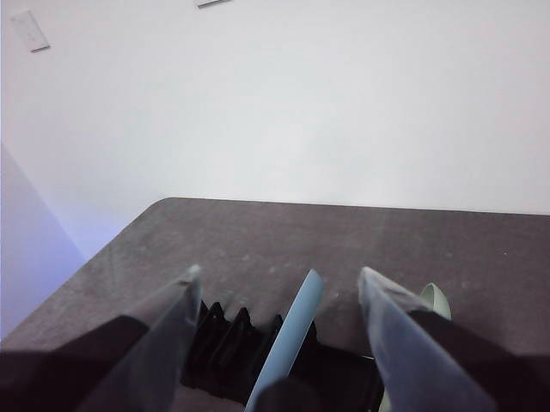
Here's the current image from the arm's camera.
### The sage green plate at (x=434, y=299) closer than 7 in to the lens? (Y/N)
N

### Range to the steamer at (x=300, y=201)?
I can't find the steamer in this picture.

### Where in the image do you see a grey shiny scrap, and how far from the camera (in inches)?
I'd need a view that shows the grey shiny scrap, and this one doesn't.

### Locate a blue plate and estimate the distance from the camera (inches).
(x=293, y=330), 16.6 in

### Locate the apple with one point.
I can't answer that: there isn't an apple in the photo.

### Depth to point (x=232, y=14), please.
Approximately 28.9 in.

